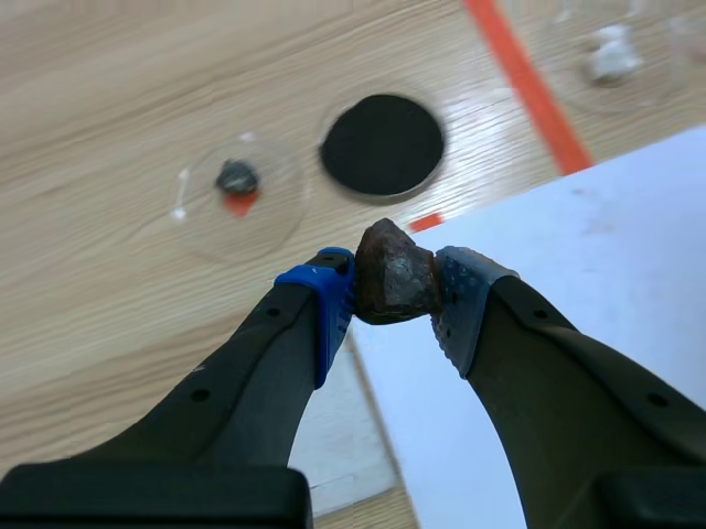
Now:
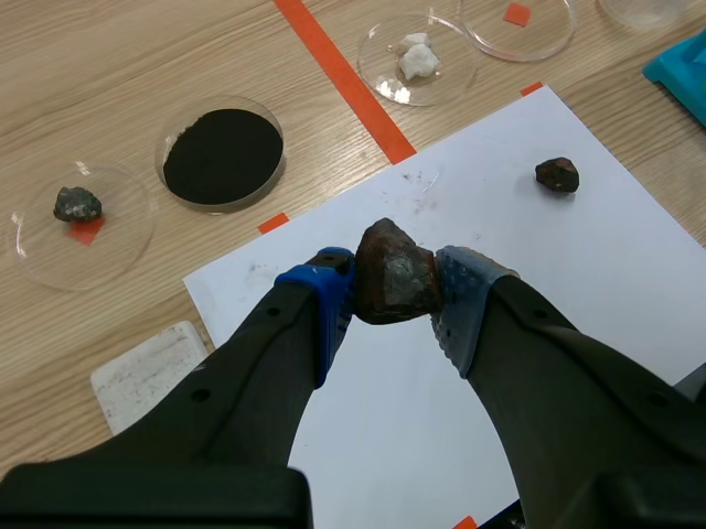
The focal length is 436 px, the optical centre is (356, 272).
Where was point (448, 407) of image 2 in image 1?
hidden
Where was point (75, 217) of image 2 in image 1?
[234, 190]
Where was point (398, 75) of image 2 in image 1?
[584, 74]
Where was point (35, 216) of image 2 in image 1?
[198, 182]
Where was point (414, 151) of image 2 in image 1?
[591, 163]
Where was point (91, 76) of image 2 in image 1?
[258, 46]
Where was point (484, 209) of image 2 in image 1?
[668, 242]
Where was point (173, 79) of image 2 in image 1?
[338, 56]
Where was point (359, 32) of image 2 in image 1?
[543, 19]
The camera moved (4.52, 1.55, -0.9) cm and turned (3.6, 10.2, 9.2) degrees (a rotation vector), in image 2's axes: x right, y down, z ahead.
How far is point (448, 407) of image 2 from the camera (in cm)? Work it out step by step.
In image 1: hidden, so can't triangulate
Estimated depth ≈ 24.4 cm
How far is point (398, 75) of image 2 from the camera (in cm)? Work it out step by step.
In image 1: (584, 74)
Lens distortion: small
Without the rotation = (584, 74) rotated by (-3.6, -10.2, -9.2) degrees = (460, 93)
Parallax in x = 460 - 398 = 62 px
Pixels from centre = 460 - 356 = 104 px
Depth = (focal length × move right - pixels from centre × move ahead) / parallax = (436 × 4.52 - 104 × (-0.9)) / 62 = (1970.72 - (-93.6)) / 62 = 2064.32 / 62 = 33.3 cm
